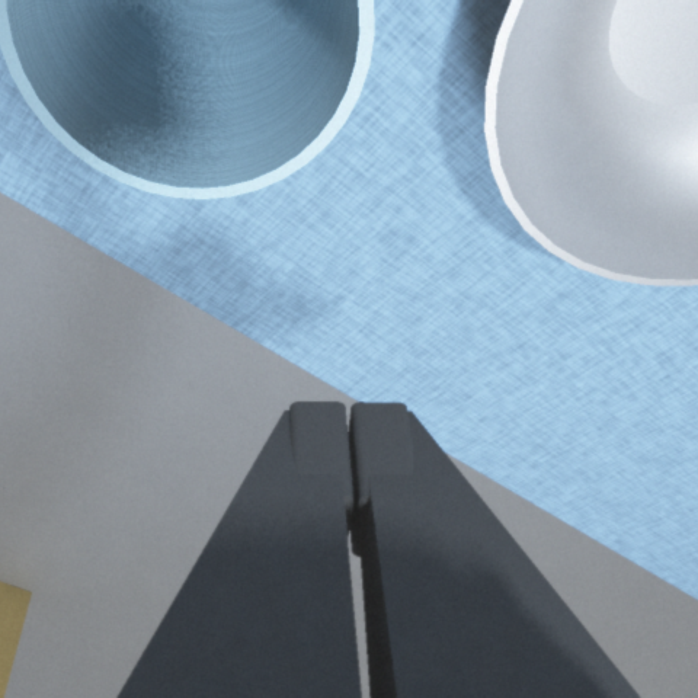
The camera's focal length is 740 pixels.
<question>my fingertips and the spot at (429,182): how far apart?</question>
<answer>8.8 in.</answer>
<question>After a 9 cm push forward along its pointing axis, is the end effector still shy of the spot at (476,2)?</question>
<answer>Yes.</answer>
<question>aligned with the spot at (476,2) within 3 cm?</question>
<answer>No.</answer>
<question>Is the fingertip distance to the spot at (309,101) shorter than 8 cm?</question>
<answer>No.</answer>
